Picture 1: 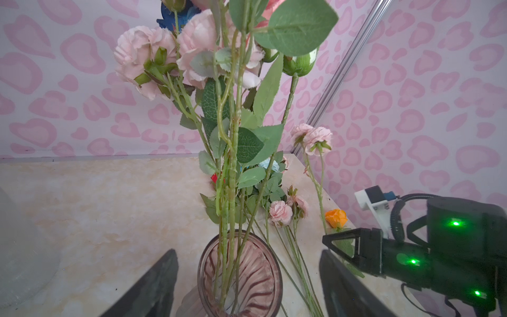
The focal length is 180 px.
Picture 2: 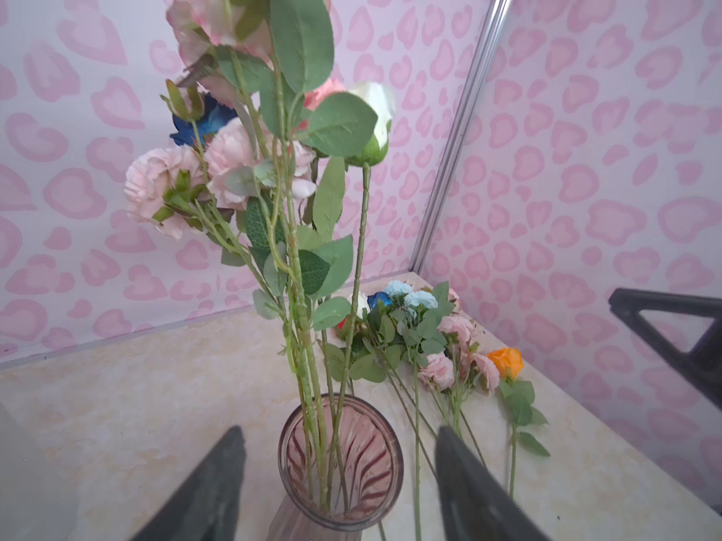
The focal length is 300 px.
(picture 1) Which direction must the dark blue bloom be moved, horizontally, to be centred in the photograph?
right
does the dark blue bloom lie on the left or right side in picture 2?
left
